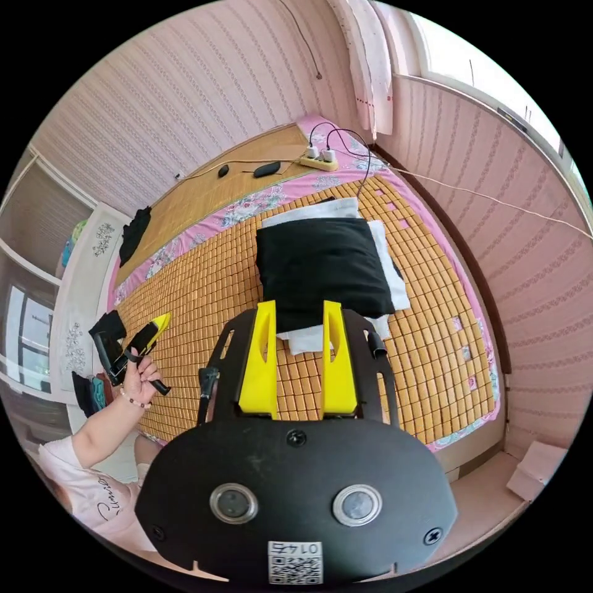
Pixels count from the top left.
Q1. I want to know how far the point at 255,209 is from the camera. Measure in mm.
A1. 548

Q2. Which has more distance from the camera: the point at 424,304 or the point at 195,210?
A2. point at 195,210

Q3. distance from camera to the point at 185,366, in mm?
A3. 448

